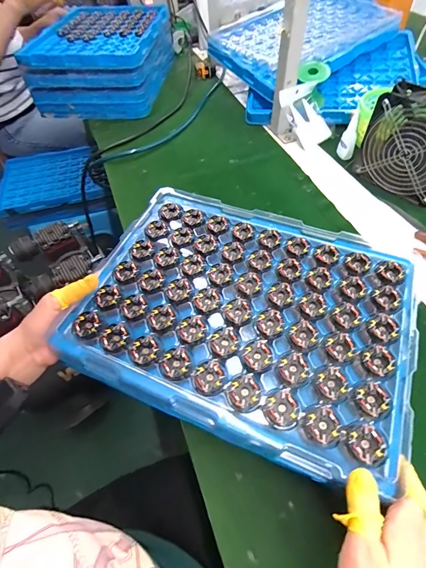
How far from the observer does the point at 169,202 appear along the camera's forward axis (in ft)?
1.49

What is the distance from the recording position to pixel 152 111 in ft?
2.30

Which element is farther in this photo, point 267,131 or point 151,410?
point 151,410

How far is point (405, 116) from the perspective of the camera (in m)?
0.45

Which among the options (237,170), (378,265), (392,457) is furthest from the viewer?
(237,170)

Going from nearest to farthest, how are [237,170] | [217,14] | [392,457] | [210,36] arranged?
[392,457]
[237,170]
[210,36]
[217,14]

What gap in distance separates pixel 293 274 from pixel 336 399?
0.482ft

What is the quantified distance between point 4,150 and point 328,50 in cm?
109.6

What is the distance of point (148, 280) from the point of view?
1.246 feet

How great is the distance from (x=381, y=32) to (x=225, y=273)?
70.0cm

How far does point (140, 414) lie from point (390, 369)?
2.802 feet

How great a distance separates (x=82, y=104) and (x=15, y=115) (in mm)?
520

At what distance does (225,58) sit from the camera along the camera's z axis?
684 millimetres

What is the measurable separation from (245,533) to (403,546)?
0.14 meters

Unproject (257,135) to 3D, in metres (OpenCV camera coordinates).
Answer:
(0.096, -0.323, 0.638)

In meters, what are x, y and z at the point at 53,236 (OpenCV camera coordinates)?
(-0.416, -0.127, 0.800)

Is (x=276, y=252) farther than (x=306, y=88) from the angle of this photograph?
No

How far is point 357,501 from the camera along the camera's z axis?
0.23m

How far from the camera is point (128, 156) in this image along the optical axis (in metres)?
0.62

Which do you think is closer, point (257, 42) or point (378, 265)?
point (378, 265)

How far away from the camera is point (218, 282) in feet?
1.21

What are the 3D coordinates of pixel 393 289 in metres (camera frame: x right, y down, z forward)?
(0.211, 0.006, 0.345)

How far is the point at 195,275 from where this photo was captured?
379 mm
